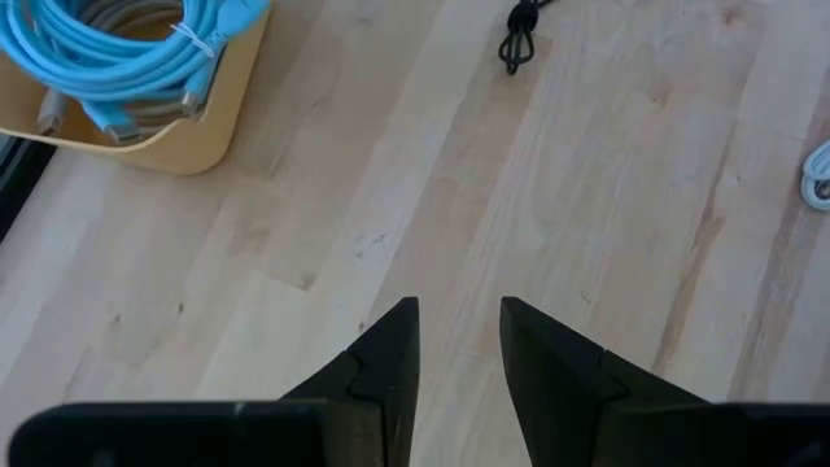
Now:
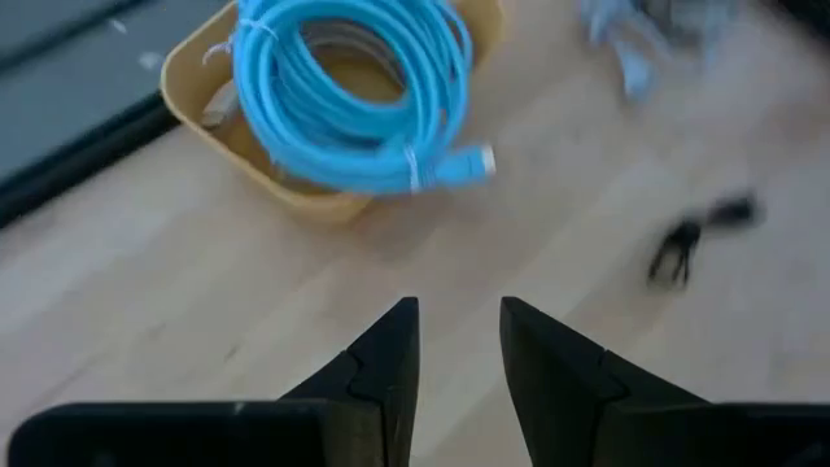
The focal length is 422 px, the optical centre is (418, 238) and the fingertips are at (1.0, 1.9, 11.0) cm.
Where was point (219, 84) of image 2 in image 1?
[39, 94]
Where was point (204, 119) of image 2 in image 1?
[40, 129]
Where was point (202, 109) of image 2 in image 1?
[35, 122]
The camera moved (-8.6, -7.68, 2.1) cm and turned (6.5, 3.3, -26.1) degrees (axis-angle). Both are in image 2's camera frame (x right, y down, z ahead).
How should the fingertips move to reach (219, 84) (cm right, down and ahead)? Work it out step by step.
Same point in image 1: (39, 94)
Lens distortion: small
With the camera's turn undone = (39, 94) rotated by (-6.5, -3.3, 26.1) degrees = (109, -16)
Disparity in x = 109 - 219 = -110 px
Pixels from centre = 109 - 418 = -309 px
Depth = (focal length * move right - pixels from centre * move ahead) / disparity = (422 * (-8.6) - (-309) * 2.1) / (-110) = (-3629.2 - (-648.9)) / (-110) = -2980.3 / (-110) = 27.1 cm
Right of the camera ~ -12.9 cm
Down from the camera ~ -10.0 cm
From the fingertips = (right, down, depth) - fingertips = (-12.9, -10.0, 27.1) - (1.0, 1.9, 11.0) = (-13.9, -11.9, 16.1) cm
Between the fingers? no
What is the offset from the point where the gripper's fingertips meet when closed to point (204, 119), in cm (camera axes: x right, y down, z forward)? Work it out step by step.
Same point in image 1: (40, 129)
Lens distortion: small
With the camera's turn undone = (40, 129) rotated by (-6.5, -3.3, 26.1) degrees = (91, 14)
Disparity in x = 91 - 204 = -113 px
Pixels from centre = 91 - 418 = -327 px
Depth = (focal length * move right - pixels from centre * move ahead) / disparity = (422 * (-8.6) - (-327) * 2.1) / (-113) = (-3629.2 - (-686.7)) / (-113) = -2942.5 / (-113) = 26.0 cm
Right of the camera ~ -13.4 cm
Down from the camera ~ -7.4 cm
From the fingertips = (right, down, depth) - fingertips = (-13.4, -7.4, 26.0) - (1.0, 1.9, 11.0) = (-14.4, -9.3, 15.0) cm
Between the fingers? no
